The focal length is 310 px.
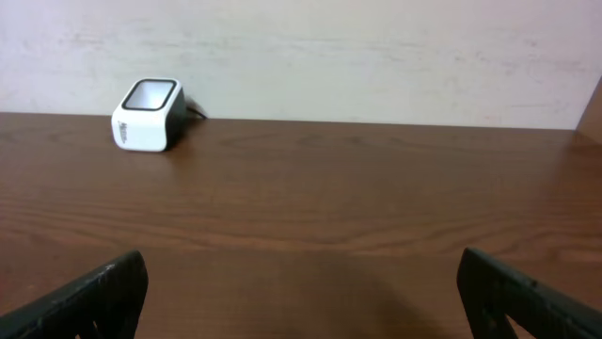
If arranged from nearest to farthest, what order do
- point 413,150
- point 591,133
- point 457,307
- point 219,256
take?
point 457,307, point 219,256, point 413,150, point 591,133

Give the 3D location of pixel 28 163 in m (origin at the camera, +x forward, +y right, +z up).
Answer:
(0.448, -0.400, 0.007)

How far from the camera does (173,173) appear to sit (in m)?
0.432

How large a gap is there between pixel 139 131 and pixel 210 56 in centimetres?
18.6

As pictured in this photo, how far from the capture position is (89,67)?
56.2 cm

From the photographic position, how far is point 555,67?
1.759 ft

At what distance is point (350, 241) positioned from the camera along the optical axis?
32.6 cm

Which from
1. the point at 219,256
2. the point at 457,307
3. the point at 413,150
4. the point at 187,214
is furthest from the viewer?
the point at 413,150

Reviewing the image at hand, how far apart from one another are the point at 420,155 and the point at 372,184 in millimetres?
128

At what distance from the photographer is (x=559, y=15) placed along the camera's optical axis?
0.497 m

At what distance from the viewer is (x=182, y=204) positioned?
37.4 cm

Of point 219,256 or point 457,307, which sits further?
point 219,256

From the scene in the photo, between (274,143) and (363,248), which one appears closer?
(363,248)

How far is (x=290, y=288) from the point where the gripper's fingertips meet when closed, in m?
0.195

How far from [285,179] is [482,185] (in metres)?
0.274

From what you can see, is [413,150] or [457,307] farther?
[413,150]

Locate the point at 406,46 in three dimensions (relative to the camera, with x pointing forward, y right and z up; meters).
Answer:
(0.527, 0.188, 0.211)

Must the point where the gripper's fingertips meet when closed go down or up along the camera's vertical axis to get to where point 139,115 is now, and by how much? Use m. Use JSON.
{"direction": "up", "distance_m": 0.115}

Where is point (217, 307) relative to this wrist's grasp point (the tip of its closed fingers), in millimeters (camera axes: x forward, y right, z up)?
(163, -68, -83)

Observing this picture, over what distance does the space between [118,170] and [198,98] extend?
21.4 centimetres

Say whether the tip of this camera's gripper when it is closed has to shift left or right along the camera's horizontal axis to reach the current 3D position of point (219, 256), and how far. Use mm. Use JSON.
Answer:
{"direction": "left", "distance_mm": 79}

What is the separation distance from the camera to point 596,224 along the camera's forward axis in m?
0.358

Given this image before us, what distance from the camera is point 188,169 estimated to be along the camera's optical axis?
445 millimetres

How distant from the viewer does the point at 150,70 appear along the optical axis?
1.841ft

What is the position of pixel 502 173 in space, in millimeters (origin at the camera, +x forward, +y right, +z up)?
(450, 304, -8)

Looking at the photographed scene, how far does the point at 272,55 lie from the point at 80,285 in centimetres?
52.4

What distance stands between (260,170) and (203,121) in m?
0.219
